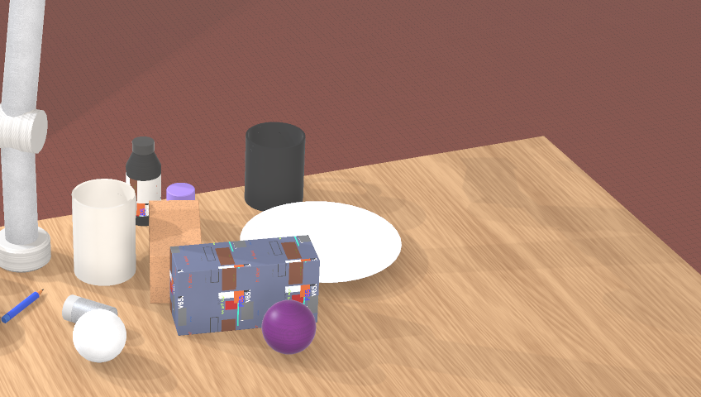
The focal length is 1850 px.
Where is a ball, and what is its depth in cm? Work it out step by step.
Position in the image: (288, 327)
Edges: (269, 308), (307, 346)
Span in the image = √((307 − 269)² + (346 − 308)²) = 54 px
Actual span ≈ 6.5 cm
Depth = focal length × actual span ÷ span in the image = 1850 × 6.5 ÷ 54 = 222.7 cm
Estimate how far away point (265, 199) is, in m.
2.565
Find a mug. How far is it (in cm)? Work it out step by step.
Position in the image: (274, 165)
Edges: (273, 207), (276, 122)
Span in the image = √((276 − 273)² + (207 − 122)²) = 85 px
Actual span ≈ 12.4 cm
Depth = focal length × actual span ÷ span in the image = 1850 × 12.4 ÷ 85 = 269.9 cm
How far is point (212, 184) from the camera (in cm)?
416.4
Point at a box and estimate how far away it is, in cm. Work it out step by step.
Position in the image: (240, 282)
Edges: (170, 291), (319, 278)
Span in the image = √((319 − 170)² + (291 − 278)²) = 150 px
Actual span ≈ 18.4 cm
Depth = focal length × actual span ÷ span in the image = 1850 × 18.4 ÷ 150 = 226.9 cm
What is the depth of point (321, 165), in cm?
426.5
